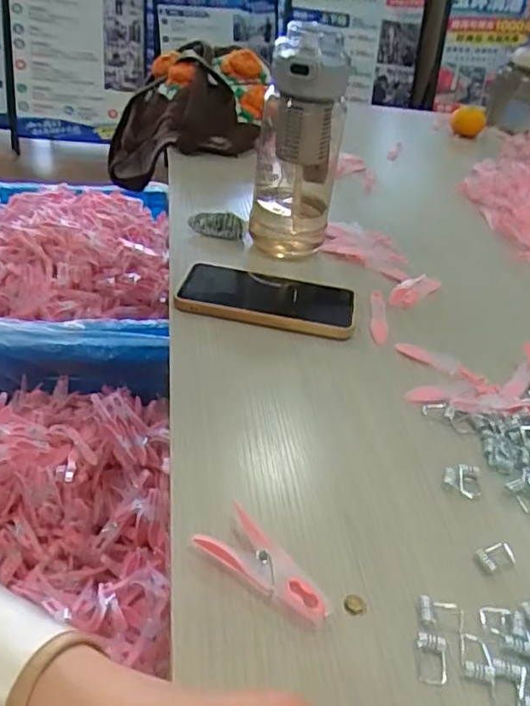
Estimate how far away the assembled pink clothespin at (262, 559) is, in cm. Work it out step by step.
Edge pixels: (235, 519), (329, 613)
Real span ≈ 7.0 cm
Apparent span = √((329 - 235)² + (613 - 519)²) = 133 px
Focal length ≈ 600 px
Distance = focal length · real span / apparent span = 600 · 7.0 / 133 = 31.6 cm
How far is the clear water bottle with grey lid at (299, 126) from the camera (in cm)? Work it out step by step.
Edge pixels: (316, 24), (279, 259)
Real span ≈ 23.5 cm
Apparent span = √((316 - 279)² + (259 - 24)²) = 238 px
Distance = focal length · real span / apparent span = 600 · 23.5 / 238 = 59.2 cm
